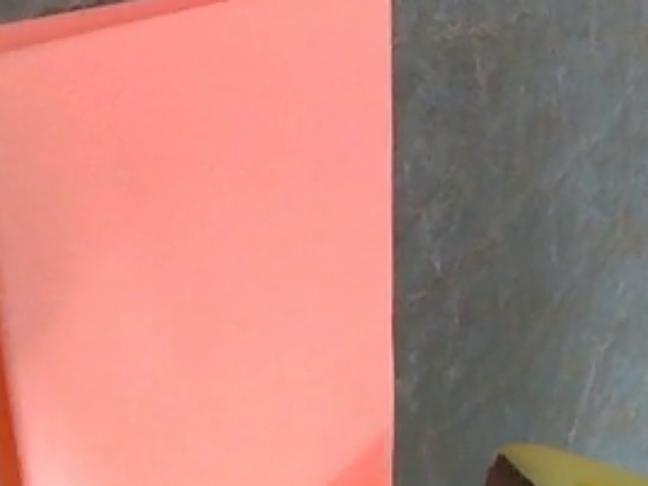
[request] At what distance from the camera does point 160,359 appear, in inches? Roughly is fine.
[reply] ~5 inches
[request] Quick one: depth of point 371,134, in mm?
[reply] ~169 millimetres
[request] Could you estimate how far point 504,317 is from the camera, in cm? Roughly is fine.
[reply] ~27 centimetres
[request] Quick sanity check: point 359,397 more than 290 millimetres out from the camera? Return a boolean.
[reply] false
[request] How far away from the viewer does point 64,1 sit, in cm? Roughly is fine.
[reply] ~12 centimetres
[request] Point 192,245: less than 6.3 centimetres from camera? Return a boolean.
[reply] false
